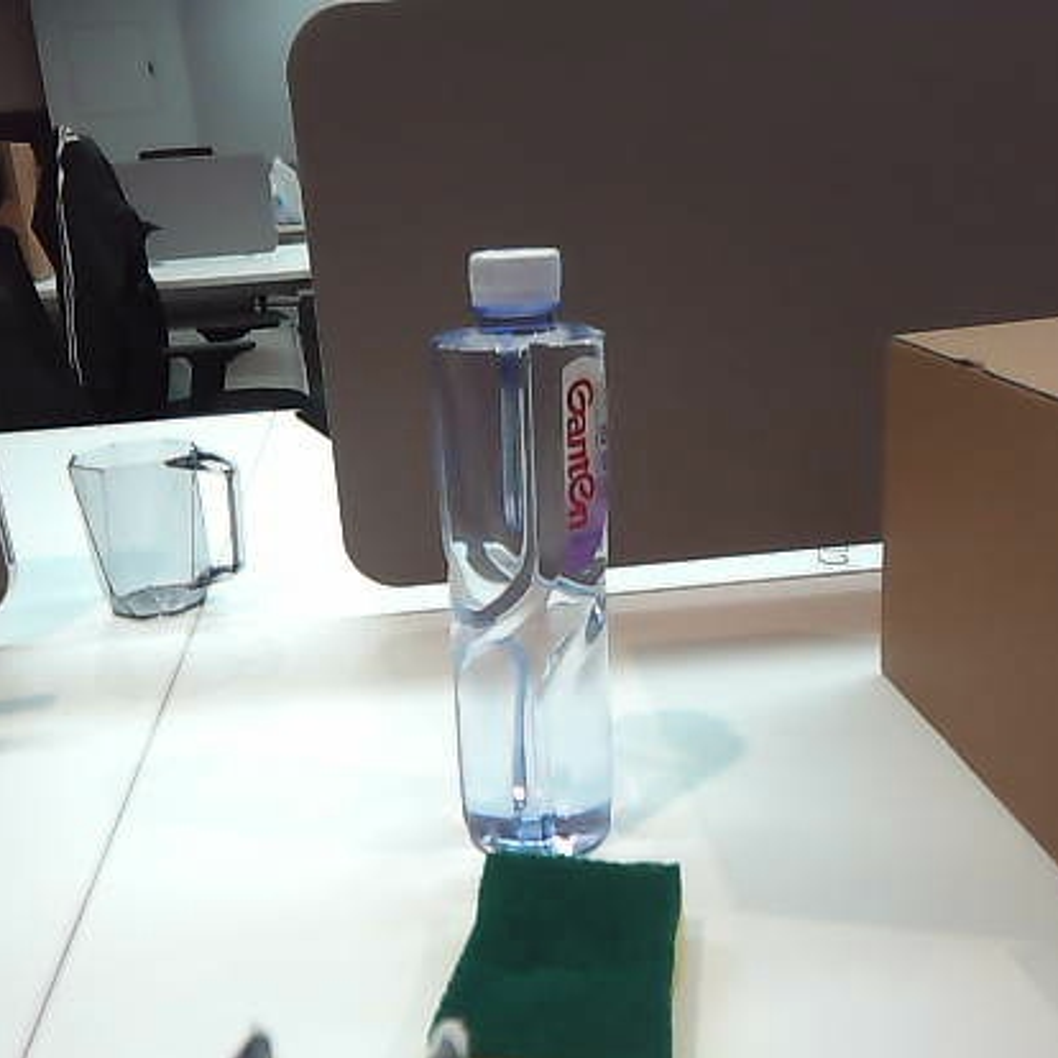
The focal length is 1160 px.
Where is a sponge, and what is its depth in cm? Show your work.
Location: (576, 997)
Edges: (444, 998), (679, 1010)
Size in the image = sqrt((679 - 444)**2 + (1010 - 998)**2) = 235 px
True size ~ 6.9 cm
Depth = focal length * true size / size in the image = 1160 * 6.9 / 235 = 34.1 cm
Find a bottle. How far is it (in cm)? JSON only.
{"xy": [522, 548], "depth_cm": 41.6}
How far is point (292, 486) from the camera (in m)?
1.063
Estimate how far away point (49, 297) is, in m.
2.971
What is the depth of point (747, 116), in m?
0.629
